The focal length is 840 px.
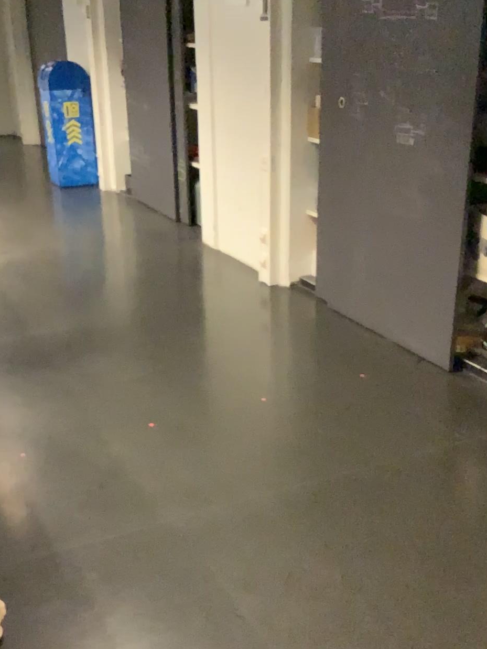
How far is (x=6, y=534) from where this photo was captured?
255cm

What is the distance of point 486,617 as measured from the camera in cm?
215

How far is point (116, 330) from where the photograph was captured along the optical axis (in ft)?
13.9

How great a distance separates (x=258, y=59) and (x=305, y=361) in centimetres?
182

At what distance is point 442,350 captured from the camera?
3.70 metres

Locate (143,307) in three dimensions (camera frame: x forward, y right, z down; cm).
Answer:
(458, -54, -9)

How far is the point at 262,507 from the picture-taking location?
2.69 metres

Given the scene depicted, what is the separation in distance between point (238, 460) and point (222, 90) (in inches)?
109

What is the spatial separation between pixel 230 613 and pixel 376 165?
239 centimetres

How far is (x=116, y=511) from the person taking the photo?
267cm

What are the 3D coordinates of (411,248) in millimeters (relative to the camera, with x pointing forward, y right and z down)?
(3781, 749, -338)

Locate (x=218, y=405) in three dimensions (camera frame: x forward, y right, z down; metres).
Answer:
(3.41, -0.10, 0.33)

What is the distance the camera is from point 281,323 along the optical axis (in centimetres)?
433

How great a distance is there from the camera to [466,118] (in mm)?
3350

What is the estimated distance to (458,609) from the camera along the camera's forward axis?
7.17 feet

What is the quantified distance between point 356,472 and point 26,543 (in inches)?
44.3
